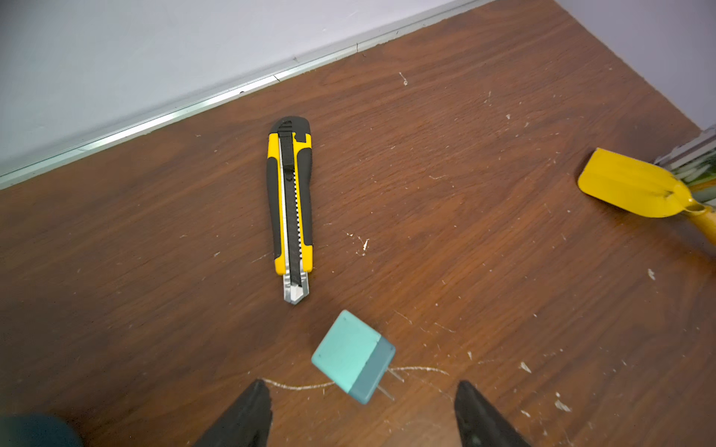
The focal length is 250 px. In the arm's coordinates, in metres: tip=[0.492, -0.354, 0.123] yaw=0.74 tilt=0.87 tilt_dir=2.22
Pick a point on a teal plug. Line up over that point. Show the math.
Teal plug: at (349, 354)
Spot straight below the gripper: (346, 372)
Offset right in the image ≈ 0.002 m
Offset up in the image ≈ 0.011 m
Image right, in the arm's axes = (cos(yaw), sin(yaw)) = (cos(0.74), sin(0.74)) = (0.738, 0.674)
Image up, in the arm's axes = (-sin(yaw), cos(yaw)) = (-0.674, 0.738)
Move = offset right * image right + offset up * image up = 0.002 * (0.738, 0.674) + 0.011 * (-0.674, 0.738) = (-0.006, 0.009) m
Target = tip + move = (0.492, -0.354) + (-0.006, 0.009) = (0.486, -0.345) m
Distance to move = sqrt((-0.006)^2 + 0.009^2) = 0.011 m
Lined up before moving (within 0.02 m)? 0.011 < 0.02, so yes
